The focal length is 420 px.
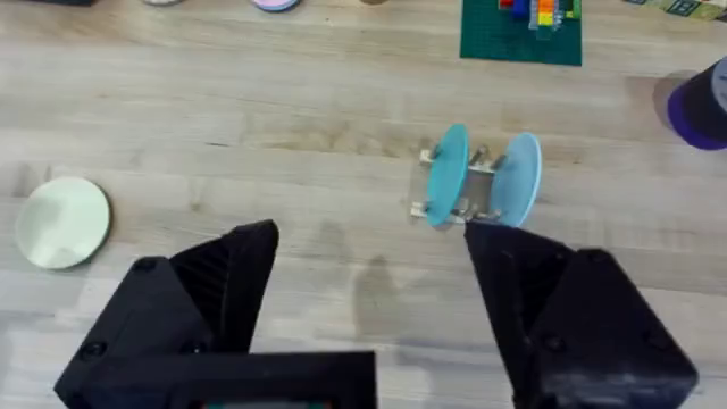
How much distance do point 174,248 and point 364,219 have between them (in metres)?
0.24

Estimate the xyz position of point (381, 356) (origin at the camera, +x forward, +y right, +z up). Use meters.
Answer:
(0.477, 0.015, -0.181)

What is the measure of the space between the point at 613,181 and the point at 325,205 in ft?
1.18

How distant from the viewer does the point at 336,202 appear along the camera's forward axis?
0.52 m

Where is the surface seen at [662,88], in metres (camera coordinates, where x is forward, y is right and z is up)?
(0.539, 0.383, 0.144)

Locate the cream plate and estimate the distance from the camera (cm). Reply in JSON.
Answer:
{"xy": [63, 222], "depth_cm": 52.1}

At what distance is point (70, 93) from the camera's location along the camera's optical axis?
0.56 m

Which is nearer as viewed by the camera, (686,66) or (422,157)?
(422,157)

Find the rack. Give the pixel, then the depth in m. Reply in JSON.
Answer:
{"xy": [475, 194], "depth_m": 0.514}

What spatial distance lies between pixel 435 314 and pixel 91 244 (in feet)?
1.41

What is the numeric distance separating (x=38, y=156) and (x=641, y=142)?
0.78m

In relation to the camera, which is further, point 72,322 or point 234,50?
point 234,50

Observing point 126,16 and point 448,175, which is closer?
point 448,175

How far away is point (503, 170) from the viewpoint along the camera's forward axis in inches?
19.19

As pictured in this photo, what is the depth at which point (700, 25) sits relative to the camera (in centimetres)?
55.7

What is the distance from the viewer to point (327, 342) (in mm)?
482

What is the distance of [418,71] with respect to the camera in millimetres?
555

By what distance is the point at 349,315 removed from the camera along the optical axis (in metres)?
0.49

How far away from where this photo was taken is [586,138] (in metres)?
0.53
